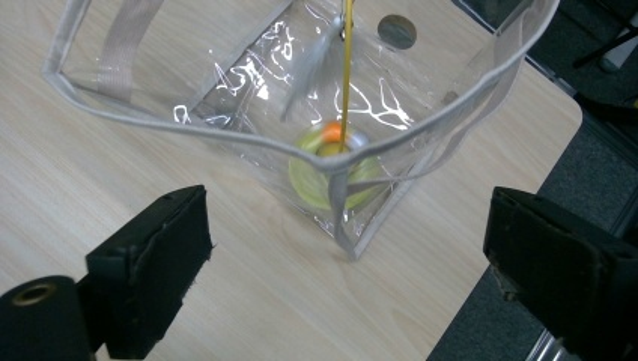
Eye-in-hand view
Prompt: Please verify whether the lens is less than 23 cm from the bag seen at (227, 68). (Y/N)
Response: N

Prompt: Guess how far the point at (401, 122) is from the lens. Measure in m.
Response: 0.381

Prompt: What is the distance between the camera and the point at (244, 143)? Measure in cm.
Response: 35.7

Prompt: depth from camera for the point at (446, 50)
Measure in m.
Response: 0.404

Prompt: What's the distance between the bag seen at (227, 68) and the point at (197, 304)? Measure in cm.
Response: 25.6

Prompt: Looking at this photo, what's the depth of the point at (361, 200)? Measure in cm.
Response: 35.7

